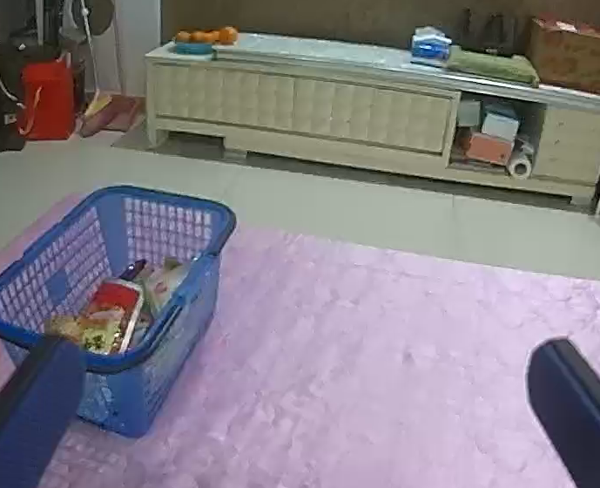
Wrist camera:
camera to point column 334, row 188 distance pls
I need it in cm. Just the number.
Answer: 183.8
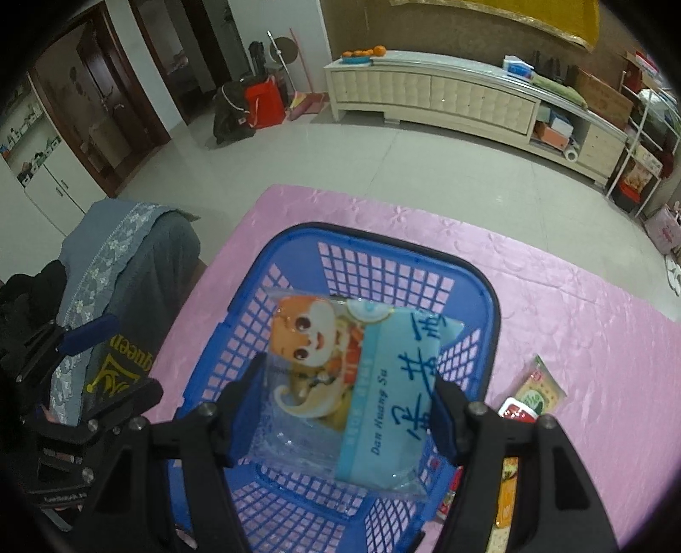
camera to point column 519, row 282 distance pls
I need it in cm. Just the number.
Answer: 28.4
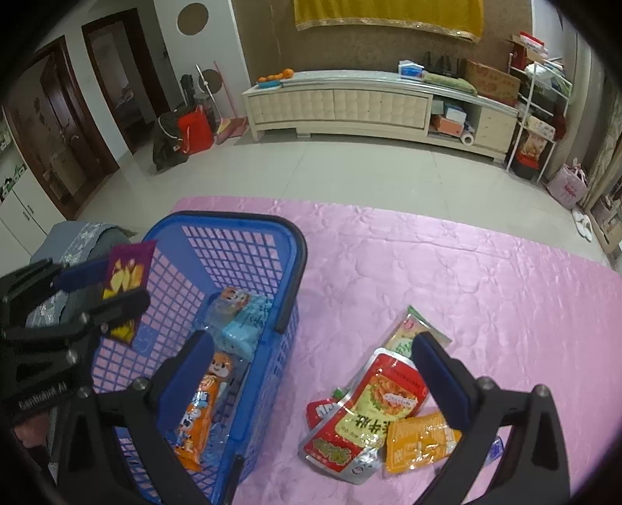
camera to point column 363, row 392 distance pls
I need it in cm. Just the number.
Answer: 20.3
